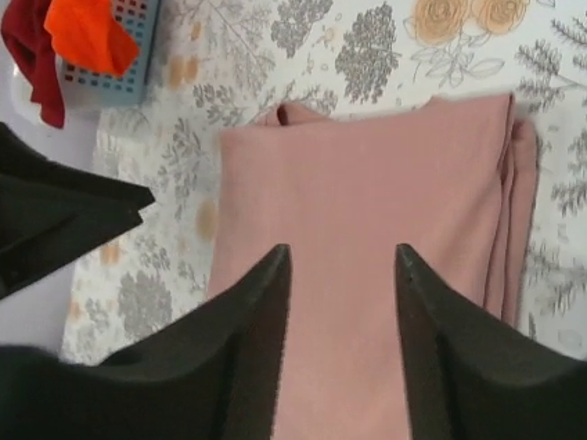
farther of pixel (195,270) and pixel (386,294) = pixel (195,270)
pixel (414,35) depth (from camera) = 30 cm
est. distance pixel (252,222) to pixel (191,288) = 14 cm
depth of pixel (471,169) = 25 cm
further back: pixel (191,288) or pixel (252,222) = pixel (191,288)
